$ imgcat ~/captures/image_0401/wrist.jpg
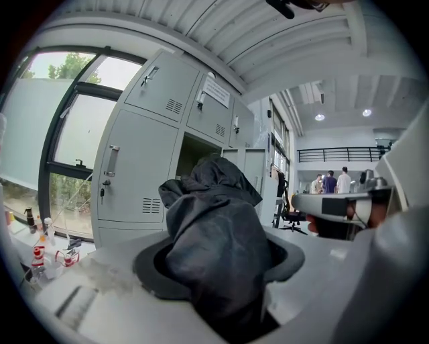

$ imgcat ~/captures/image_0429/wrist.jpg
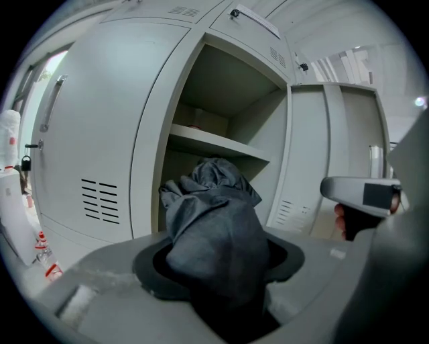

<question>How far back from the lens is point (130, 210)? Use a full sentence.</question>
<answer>The camera is separated from point (130, 210) by 0.11 meters.</answer>
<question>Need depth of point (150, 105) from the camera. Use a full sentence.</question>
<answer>The depth of point (150, 105) is 0.10 meters.</answer>
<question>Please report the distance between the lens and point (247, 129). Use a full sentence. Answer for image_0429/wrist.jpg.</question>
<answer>From the lens, point (247, 129) is about 0.38 meters away.</answer>
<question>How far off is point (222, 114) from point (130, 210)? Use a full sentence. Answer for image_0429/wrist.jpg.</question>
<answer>The segment joining point (130, 210) and point (222, 114) has a length of 0.58 meters.</answer>
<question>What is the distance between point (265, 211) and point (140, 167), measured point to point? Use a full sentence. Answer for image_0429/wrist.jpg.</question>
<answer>Measured in 3D, the distance from point (265, 211) to point (140, 167) is 0.28 meters.</answer>
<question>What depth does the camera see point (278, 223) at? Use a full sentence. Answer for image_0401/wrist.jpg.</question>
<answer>From the lens, point (278, 223) is about 1.46 meters away.</answer>
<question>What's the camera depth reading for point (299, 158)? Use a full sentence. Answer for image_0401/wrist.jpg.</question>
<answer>Looking through the camera, point (299, 158) is about 4.16 meters away.</answer>
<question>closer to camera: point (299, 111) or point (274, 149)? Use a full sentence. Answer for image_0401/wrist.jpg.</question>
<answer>Of point (274, 149) and point (299, 111), the one nearer the lens is point (274, 149).</answer>
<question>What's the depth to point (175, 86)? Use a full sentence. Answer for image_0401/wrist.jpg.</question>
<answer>The range from the camera to point (175, 86) is 0.39 meters.</answer>
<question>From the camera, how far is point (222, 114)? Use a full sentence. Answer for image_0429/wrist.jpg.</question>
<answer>From the lens, point (222, 114) is about 0.52 meters away.</answer>
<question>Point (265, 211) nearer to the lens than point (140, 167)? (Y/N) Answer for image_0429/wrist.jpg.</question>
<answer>N</answer>
